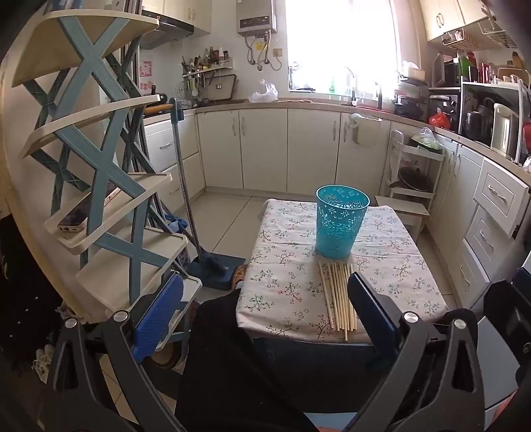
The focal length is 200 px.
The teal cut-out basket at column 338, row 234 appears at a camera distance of 45.9 cm.
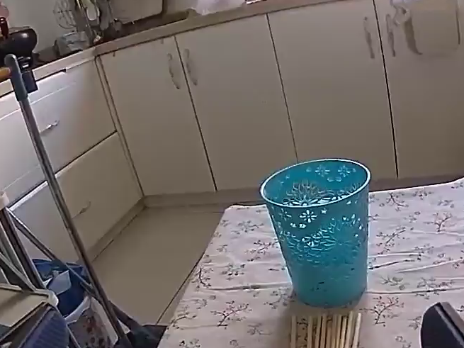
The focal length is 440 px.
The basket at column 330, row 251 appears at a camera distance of 50.2 cm.
